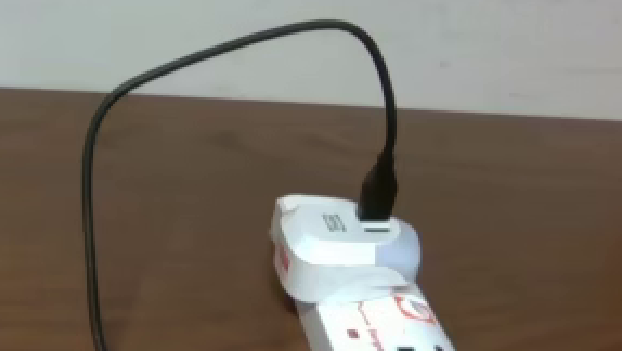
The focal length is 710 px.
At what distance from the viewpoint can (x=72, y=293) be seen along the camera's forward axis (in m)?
0.362

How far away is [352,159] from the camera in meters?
0.557

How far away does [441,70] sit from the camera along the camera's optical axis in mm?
664

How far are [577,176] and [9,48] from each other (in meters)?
0.468

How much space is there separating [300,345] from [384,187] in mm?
90

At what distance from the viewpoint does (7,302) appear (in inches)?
13.66

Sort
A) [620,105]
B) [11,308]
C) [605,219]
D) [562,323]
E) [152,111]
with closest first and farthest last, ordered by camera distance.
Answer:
[11,308], [562,323], [605,219], [152,111], [620,105]

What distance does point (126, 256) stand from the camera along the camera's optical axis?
0.399 metres

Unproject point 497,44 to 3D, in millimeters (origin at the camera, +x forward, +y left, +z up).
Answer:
(665, -159, 114)

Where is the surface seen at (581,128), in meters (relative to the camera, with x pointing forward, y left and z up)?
(0.693, -0.238, 0.041)

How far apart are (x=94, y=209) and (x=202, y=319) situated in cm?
12.5

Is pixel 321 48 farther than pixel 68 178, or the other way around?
pixel 321 48

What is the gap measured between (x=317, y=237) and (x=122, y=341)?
0.361 feet

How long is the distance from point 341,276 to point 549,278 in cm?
17.1

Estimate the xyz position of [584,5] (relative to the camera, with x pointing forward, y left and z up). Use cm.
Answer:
(66.7, -22.9, 14.6)

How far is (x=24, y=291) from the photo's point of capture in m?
0.356

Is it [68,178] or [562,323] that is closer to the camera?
[562,323]

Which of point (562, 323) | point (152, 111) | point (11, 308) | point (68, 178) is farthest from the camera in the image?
point (152, 111)

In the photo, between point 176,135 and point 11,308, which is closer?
point 11,308

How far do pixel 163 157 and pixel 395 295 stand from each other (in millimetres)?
235

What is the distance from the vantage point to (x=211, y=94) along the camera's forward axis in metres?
0.620

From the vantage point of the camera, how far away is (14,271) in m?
0.369

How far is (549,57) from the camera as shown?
2.243 ft
